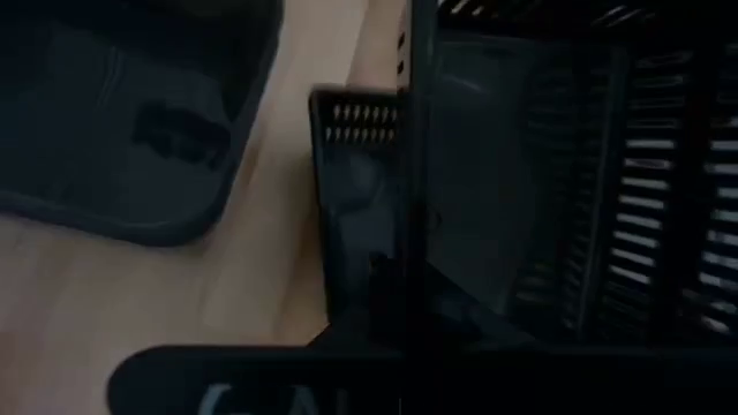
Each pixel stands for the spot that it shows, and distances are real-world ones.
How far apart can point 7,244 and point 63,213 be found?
0.03 m

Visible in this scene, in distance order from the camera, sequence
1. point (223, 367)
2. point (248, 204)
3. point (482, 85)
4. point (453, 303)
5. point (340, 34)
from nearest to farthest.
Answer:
point (223, 367) → point (453, 303) → point (482, 85) → point (248, 204) → point (340, 34)

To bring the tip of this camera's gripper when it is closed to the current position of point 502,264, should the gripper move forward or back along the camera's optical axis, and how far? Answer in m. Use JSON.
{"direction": "forward", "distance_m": 0.101}

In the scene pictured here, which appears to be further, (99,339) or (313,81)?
(313,81)

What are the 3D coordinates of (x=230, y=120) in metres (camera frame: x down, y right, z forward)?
(-0.064, -0.101, 0.264)

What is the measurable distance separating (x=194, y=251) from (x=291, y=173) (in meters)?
0.09

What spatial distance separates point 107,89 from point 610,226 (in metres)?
0.32

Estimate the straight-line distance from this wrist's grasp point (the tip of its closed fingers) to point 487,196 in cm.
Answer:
11.2

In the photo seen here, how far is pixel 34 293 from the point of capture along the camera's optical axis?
202mm

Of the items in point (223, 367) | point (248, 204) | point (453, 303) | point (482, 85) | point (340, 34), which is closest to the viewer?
point (223, 367)

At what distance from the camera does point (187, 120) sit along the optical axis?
0.25m

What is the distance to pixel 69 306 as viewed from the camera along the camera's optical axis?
0.21 m

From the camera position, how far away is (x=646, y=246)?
0.20 m

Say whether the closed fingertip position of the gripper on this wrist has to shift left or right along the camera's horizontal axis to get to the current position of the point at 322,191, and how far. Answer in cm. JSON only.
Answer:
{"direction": "left", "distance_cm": 4.2}

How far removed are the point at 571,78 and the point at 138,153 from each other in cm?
26.6

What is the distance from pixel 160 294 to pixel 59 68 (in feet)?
0.51

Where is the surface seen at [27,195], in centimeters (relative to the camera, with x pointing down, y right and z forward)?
(-0.9, -19.7, 21.0)

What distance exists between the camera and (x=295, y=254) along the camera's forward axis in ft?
0.85

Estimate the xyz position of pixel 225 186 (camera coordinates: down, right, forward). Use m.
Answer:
(-0.017, -0.100, 0.253)

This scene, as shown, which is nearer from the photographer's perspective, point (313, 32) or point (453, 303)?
point (453, 303)

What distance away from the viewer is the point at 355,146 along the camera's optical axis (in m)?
0.25

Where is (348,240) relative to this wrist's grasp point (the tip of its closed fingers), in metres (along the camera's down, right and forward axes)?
(0.000, -0.026, 0.138)

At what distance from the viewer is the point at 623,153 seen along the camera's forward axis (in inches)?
8.25

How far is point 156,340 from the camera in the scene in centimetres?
21.8

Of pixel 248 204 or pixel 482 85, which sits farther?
pixel 248 204

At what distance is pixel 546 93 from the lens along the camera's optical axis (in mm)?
207

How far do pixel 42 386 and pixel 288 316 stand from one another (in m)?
0.13
